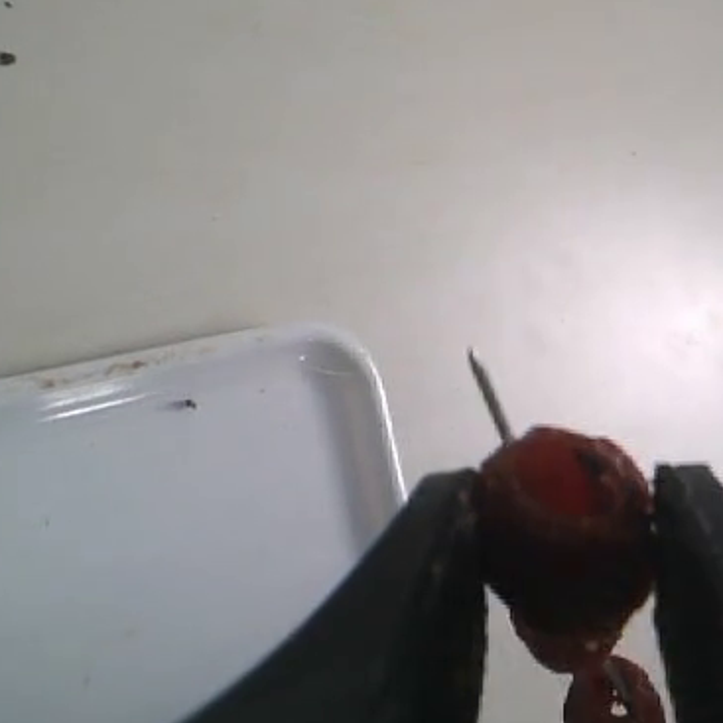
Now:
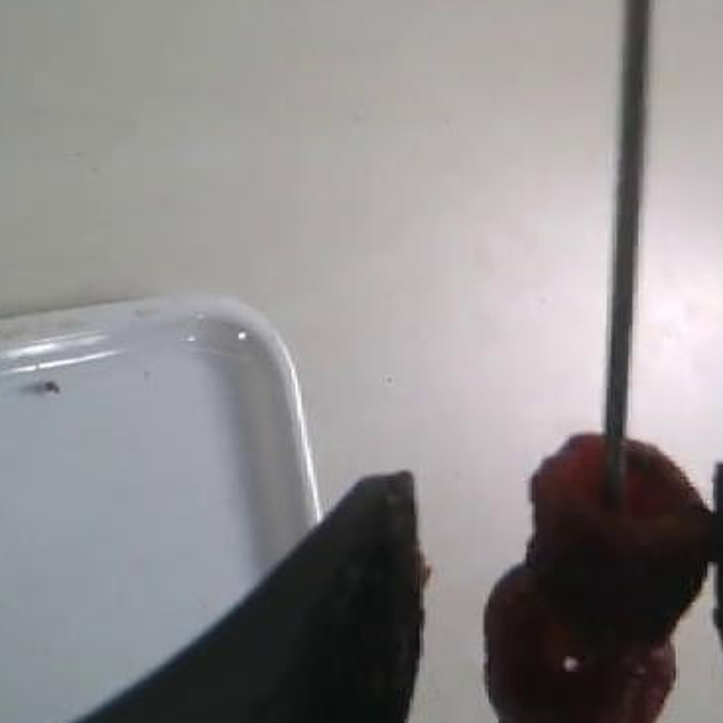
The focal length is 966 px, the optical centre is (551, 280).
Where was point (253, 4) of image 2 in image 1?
[332, 69]
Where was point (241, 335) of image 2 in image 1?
[340, 355]
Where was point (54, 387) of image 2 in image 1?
[191, 403]
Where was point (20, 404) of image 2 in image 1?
[166, 419]
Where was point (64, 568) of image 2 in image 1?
[207, 554]
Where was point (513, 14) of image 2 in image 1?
[546, 61]
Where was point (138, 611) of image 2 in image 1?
[266, 590]
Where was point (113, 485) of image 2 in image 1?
[242, 484]
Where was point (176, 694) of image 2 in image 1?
on the gripper
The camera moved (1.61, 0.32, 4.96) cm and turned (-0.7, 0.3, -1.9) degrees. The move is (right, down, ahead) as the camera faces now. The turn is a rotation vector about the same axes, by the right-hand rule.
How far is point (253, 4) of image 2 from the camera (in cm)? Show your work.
Match in image 1: (332, 69)
Lens distortion: small
Corrected for the turn = (332, 69) rotated by (0.7, -0.3, 1.9) degrees = (333, 49)
Disparity in x = 333 - 253 = 80 px
Pixels from centre = 333 - 551 = -218 px
Depth = (focal length * move right - pixels from centre * move ahead) / disparity = (966 * 1.61 - (-218) * 4.96) / 80 = (1555.26 - (-1081.28)) / 80 = 2636.54 / 80 = 33.0 cm
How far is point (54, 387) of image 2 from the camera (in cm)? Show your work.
Match in image 1: (191, 403)
Lens distortion: small
Corrected for the turn = (191, 403) rotated by (0.7, -0.3, 1.9) degrees = (182, 379)
Disparity in x = 182 - 54 = 128 px
Pixels from centre = 182 - 551 = -369 px
Depth = (focal length * move right - pixels from centre * move ahead) / disparity = (966 * 1.61 - (-369) * 4.96) / 128 = (1555.26 - (-1830.24)) / 128 = 3385.5 / 128 = 26.4 cm
